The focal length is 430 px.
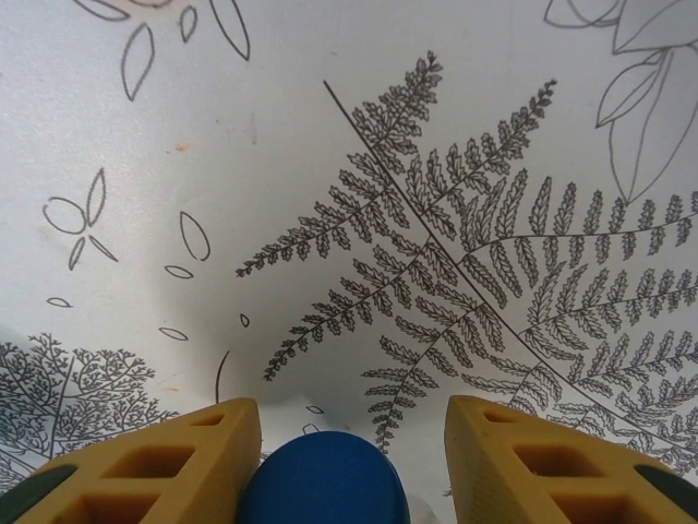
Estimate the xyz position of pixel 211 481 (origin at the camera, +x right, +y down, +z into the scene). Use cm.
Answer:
(-2.1, 3.3, 6.4)

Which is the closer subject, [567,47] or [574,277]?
[567,47]

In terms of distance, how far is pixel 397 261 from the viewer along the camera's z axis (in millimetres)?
81

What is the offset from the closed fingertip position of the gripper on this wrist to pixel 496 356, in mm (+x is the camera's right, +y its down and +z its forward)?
(33, -13, 3)

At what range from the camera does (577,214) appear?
78mm

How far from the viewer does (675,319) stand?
94mm

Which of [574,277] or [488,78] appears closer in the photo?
[488,78]

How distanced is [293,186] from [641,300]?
0.253 feet

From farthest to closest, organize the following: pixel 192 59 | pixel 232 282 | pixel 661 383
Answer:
pixel 661 383
pixel 232 282
pixel 192 59

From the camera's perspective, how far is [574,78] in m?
0.065

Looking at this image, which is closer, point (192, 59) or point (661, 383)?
point (192, 59)

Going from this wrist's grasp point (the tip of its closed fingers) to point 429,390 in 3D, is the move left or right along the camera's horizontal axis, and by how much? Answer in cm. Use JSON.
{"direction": "right", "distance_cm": 1.8}

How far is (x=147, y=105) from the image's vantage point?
63 millimetres

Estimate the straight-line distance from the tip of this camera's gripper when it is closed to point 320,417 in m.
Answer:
0.014

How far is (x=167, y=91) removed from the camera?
0.062 metres

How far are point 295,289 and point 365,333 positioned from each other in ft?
0.061

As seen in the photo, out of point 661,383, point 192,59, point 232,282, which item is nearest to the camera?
point 192,59

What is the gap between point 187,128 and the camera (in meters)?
0.065

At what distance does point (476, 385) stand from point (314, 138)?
0.228ft

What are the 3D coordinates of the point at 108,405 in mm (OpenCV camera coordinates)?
(-55, 33, 96)

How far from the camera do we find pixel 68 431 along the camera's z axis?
0.100 meters

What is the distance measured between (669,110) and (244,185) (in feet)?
0.230

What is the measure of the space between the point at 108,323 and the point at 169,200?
0.031 meters

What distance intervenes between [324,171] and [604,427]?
4.08 inches

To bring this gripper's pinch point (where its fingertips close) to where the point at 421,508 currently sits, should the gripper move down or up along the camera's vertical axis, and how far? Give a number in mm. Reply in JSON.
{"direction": "down", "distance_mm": 41}

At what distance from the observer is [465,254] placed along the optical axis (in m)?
0.082

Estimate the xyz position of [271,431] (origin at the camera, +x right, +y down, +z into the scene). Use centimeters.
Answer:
(-1.9, 4.2, 10.5)
